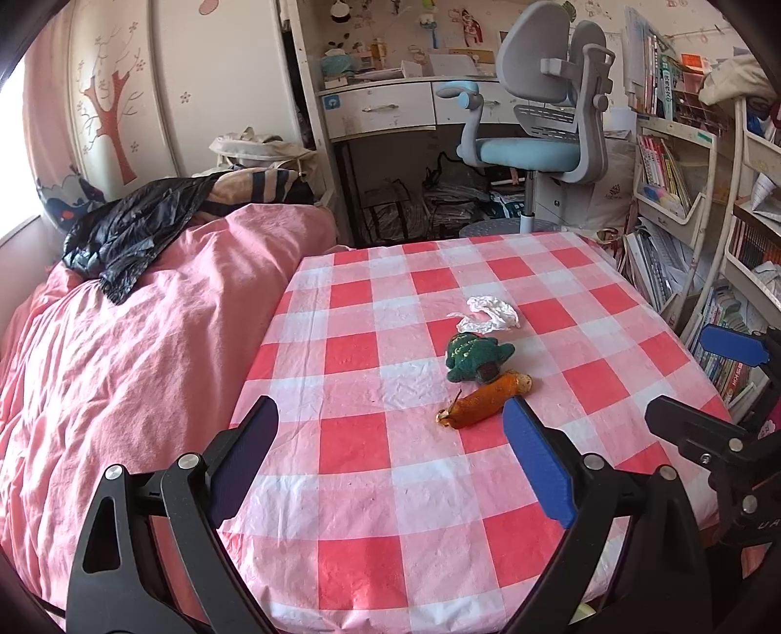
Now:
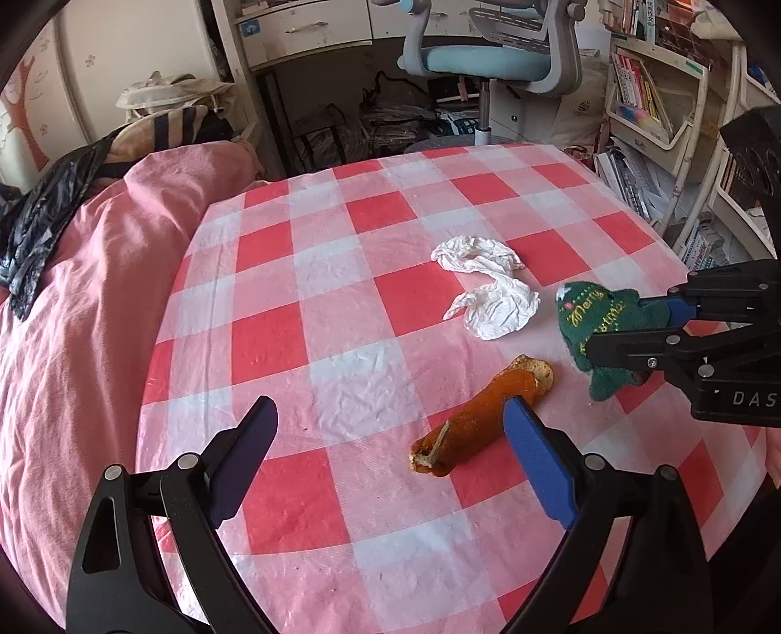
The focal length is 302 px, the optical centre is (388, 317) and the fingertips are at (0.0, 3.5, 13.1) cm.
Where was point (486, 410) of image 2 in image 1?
[484, 395]
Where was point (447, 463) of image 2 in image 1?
[458, 420]
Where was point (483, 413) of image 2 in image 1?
[483, 396]
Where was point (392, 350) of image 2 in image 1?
[433, 363]
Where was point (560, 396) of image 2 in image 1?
[537, 397]
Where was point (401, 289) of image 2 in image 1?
[444, 330]
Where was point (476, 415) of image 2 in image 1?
[478, 396]
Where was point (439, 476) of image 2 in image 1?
[452, 429]
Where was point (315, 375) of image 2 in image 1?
[383, 373]
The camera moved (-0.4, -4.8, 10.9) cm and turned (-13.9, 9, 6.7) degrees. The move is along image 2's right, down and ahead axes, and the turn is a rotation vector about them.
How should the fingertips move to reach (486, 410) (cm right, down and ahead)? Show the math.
Match in image 1: (484, 395)
Lens distortion: small
Corrected for the turn = (484, 395) rotated by (13.9, -9, -6.7) degrees = (436, 310)
Disparity in y = 310 - 410 = -100 px
Pixels from centre = 310 - 317 = -7 px
Depth = (focal length * move down - pixels from centre * move ahead) / disparity = (302 * (-4.8) - (-7) * 10.9) / (-100) = (-1449.6 - (-76.3)) / (-100) = -1373.3 / (-100) = 13.7 cm
Right of the camera ≈ 4.8 cm
Down from the camera ≈ 4.6 cm
From the fingertips = (right, down, depth) - fingertips = (4.8, 4.6, 13.7) - (0.0, 3.5, 13.1) = (4.8, 1.1, 0.6) cm
Would the fingertips close on that exact spot? maybe
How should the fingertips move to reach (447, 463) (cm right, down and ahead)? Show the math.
Match in image 1: (458, 420)
Lens distortion: large, but it mostly cancels out here
Corrected for the turn = (458, 420) rotated by (13.9, -9, -6.7) degrees = (414, 336)
Disparity in y = 336 - 463 = -127 px
Pixels from centre = 336 - 317 = 19 px
Depth = (focal length * move down - pixels from centre * move ahead) / disparity = (302 * (-4.8) - 19 * 10.9) / (-127) = (-1449.6 - 207.1) / (-127) = -1656.7 / (-127) = 13.0 cm
Right of the camera ≈ 2.8 cm
Down from the camera ≈ 7.0 cm
From the fingertips = (right, down, depth) - fingertips = (2.8, 7.0, 13.0) - (0.0, 3.5, 13.1) = (2.8, 3.5, -0.1) cm
Would the fingertips close on that exact spot? no
